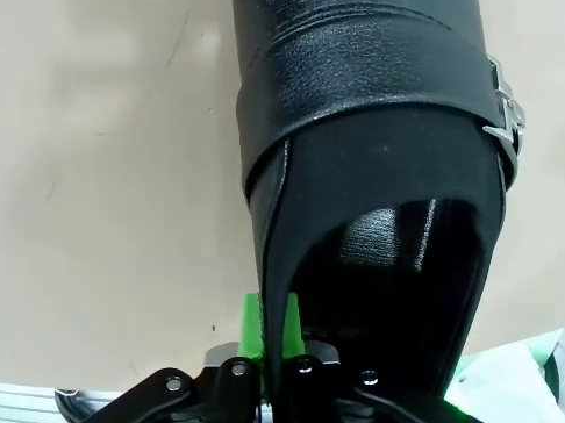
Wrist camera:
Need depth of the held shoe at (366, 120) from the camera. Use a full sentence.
The depth at the held shoe at (366, 120) is 7.9 cm.

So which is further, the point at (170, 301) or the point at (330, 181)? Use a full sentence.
As for the point at (170, 301) and the point at (330, 181), the farther away is the point at (170, 301).

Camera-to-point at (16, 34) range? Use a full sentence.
In camera coordinates, the point at (16, 34) has a depth of 13.5 cm.

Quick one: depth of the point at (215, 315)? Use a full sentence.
The z-distance from the camera to the point at (215, 315) is 20.9 cm.

